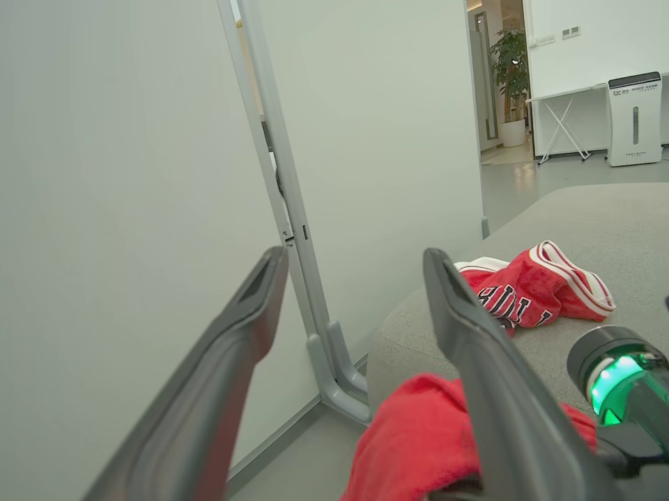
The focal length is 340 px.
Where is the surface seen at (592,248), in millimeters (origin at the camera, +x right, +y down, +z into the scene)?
(480, -3, 610)

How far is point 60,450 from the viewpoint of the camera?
0.488m

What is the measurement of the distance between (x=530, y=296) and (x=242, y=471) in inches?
26.81

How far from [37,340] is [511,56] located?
4.971 m

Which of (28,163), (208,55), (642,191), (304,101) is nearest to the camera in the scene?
(28,163)

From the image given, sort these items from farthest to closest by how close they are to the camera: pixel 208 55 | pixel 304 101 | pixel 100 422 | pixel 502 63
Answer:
1. pixel 502 63
2. pixel 304 101
3. pixel 208 55
4. pixel 100 422

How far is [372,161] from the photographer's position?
0.900 metres

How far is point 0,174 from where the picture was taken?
0.424m

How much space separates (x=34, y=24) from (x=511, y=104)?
15.486 ft

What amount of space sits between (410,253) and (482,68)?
402.1cm

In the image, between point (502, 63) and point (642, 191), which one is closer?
point (642, 191)

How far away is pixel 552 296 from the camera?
0.432 metres

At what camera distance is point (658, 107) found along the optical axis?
2.095m

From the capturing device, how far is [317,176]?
30.65 inches

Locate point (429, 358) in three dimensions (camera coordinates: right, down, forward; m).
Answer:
(0.141, 0.159, 0.503)

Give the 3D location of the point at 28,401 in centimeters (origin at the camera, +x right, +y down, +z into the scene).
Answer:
(-41.5, 20.6, 46.1)

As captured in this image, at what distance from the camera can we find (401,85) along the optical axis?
3.141ft

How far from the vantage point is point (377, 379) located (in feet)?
1.916

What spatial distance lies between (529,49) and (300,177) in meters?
3.417

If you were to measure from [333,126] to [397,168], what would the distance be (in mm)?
260

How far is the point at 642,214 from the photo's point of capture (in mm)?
710

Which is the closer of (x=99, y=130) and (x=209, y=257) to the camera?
(x=99, y=130)

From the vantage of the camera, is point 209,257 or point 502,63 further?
point 502,63
